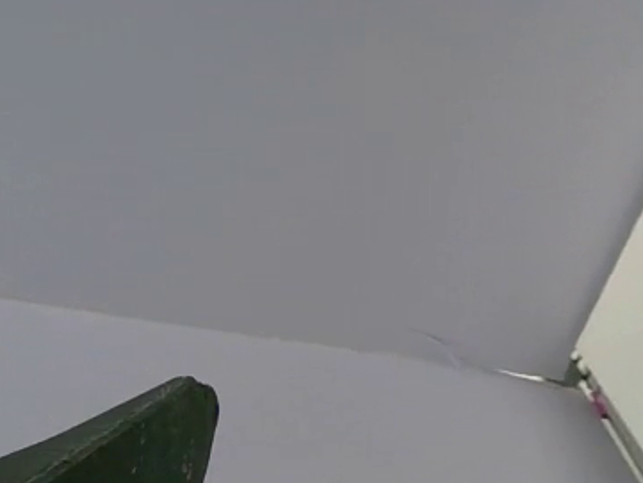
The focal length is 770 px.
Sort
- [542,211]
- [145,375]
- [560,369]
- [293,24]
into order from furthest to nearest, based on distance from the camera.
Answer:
[560,369]
[542,211]
[145,375]
[293,24]

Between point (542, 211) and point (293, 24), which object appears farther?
point (542, 211)

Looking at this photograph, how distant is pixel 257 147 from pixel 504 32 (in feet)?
0.754

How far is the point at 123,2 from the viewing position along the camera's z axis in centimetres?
62.0

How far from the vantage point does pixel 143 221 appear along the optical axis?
2.300 ft

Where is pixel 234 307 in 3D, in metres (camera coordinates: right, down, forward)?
(-0.078, 0.063, 0.748)

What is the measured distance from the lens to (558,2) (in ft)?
2.107

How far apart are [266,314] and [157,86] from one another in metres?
0.230

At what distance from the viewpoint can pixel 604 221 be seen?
0.742 metres

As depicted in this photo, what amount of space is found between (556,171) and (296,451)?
0.350 metres

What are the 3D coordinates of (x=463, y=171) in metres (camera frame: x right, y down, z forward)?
(0.133, -0.064, 0.706)

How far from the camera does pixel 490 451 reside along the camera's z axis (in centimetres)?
69.1

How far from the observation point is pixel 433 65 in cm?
65.9

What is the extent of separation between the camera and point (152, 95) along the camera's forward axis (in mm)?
653

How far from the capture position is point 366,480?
0.622 meters

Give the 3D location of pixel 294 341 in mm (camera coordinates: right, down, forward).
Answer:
(-23, 99, 772)

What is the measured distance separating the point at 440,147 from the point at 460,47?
88 mm

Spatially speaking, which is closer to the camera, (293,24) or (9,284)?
(293,24)

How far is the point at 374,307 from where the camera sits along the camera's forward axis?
763 millimetres

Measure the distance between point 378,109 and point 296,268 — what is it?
167mm

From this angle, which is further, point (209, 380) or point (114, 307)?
point (114, 307)

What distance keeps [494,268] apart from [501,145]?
0.129 m

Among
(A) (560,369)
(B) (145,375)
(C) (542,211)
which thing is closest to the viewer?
(B) (145,375)
